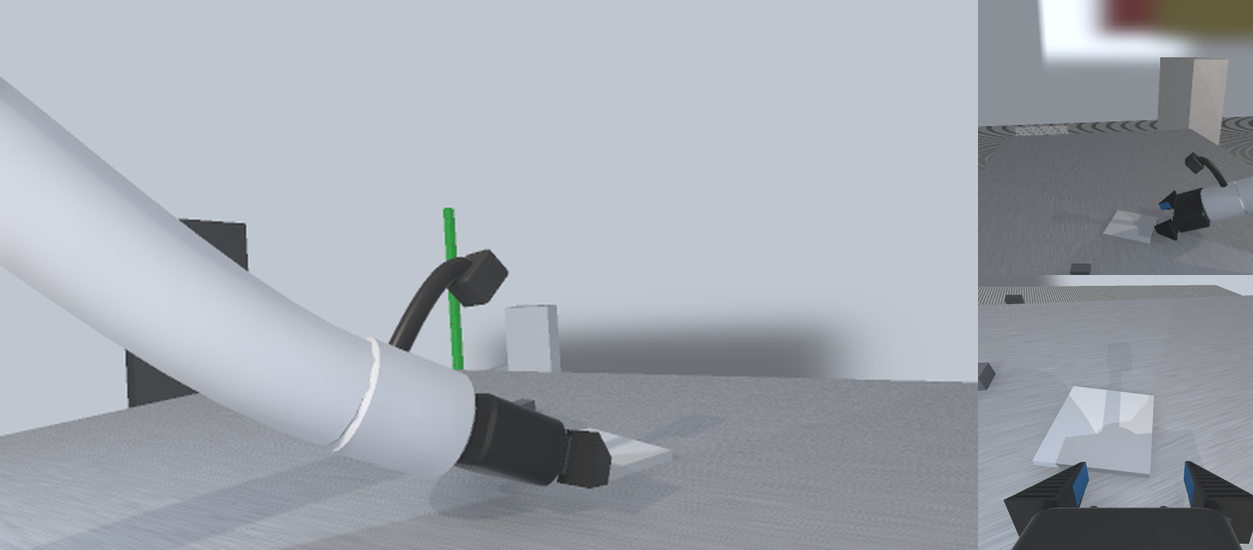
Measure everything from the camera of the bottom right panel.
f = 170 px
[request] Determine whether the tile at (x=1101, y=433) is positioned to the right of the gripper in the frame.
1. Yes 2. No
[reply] 2
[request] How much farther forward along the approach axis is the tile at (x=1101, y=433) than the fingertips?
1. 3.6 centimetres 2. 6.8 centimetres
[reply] 1
